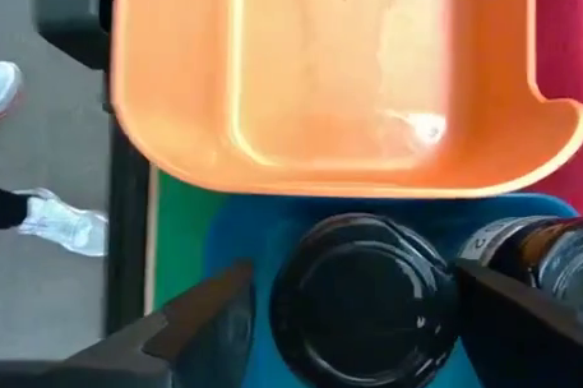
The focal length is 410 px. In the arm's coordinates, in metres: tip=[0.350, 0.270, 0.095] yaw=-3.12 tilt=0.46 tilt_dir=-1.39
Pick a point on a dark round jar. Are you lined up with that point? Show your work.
Dark round jar: at (364, 310)
Spot straight below the gripper: (357, 273)
Error right in the image ≈ 0.001 m
Error up in the image ≈ -0.007 m
Image right, in the arm's axes = (cos(yaw), sin(yaw)) = (cos(-3.12), sin(-3.12)) = (-1.000, -0.022)
Image up, in the arm's axes = (-sin(yaw), cos(yaw)) = (0.022, -1.000)
Move = error right × image right + error up × image up = 0.001 × (-1.000, -0.022) + (-0.007) × (0.022, -1.000) = (-0.001, 0.007) m
Target = tip + move = (0.350, 0.270) + (-0.001, 0.007) = (0.349, 0.277) m
Length of the move = √((-0.001)² + 0.007²) = 0.007 m
Lined up (within 0.02 m)? 0.007 < 0.02, so yes
